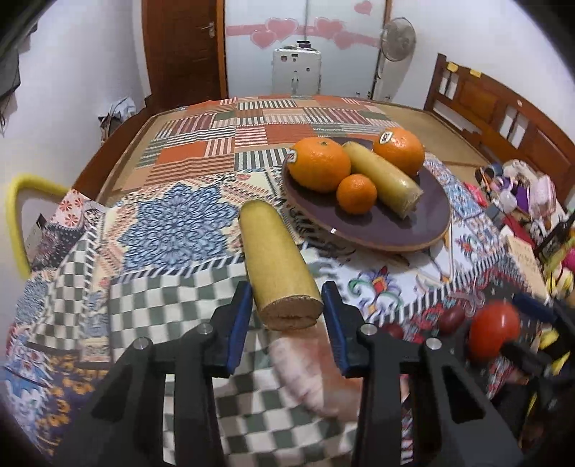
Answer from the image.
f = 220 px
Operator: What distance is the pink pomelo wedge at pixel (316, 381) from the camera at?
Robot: 4.0 inches
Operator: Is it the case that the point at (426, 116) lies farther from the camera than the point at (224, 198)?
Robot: yes
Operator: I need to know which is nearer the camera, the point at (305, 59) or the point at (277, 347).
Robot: the point at (277, 347)
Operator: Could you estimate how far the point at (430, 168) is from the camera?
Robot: 11.7 inches
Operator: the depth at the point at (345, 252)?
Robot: 7.4 inches
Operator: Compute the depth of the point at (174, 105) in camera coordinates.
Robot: 81.0 inches
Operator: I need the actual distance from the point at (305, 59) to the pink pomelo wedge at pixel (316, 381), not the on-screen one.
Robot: 69.7 inches
